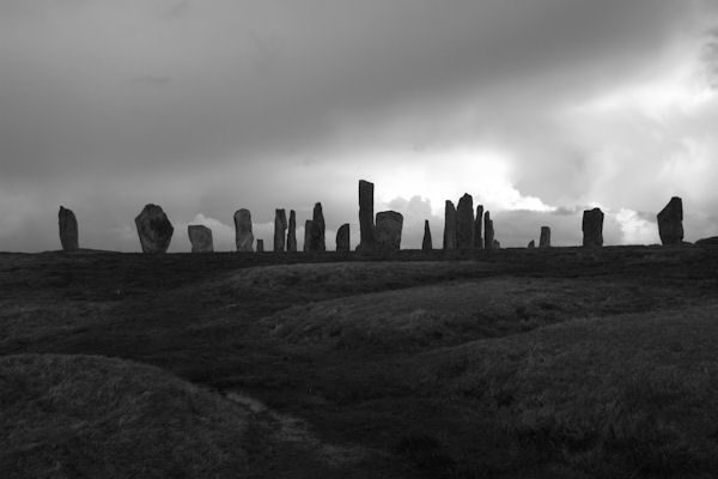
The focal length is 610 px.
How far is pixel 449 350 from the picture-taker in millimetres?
20562

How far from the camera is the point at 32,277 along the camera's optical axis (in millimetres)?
44750

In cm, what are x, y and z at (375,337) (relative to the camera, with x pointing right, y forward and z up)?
(63, 2394, -383)

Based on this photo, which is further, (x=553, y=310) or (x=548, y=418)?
(x=553, y=310)

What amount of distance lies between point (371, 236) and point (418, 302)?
1174 inches

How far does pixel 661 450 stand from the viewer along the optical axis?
1142cm

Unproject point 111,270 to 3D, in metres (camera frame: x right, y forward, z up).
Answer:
(-19.19, 47.31, -2.37)

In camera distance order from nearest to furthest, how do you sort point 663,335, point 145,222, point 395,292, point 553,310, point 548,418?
1. point 548,418
2. point 663,335
3. point 553,310
4. point 395,292
5. point 145,222

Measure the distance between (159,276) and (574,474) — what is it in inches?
1543

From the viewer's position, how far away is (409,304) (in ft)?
90.3

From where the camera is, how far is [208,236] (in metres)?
64.2

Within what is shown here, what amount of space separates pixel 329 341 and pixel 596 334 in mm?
10414

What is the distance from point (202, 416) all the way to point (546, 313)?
1642cm

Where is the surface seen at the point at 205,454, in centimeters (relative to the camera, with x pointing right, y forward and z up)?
(-304, 1206, -425)

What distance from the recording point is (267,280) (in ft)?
130

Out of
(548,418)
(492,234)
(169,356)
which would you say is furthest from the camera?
(492,234)

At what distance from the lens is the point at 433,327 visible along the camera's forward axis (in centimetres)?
2406

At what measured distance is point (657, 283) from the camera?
102 feet

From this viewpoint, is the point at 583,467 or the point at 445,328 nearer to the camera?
the point at 583,467

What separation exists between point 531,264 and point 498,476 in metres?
32.3

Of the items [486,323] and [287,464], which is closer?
[287,464]

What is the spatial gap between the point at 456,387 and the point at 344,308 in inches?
493

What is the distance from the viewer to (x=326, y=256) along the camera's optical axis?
5125 cm
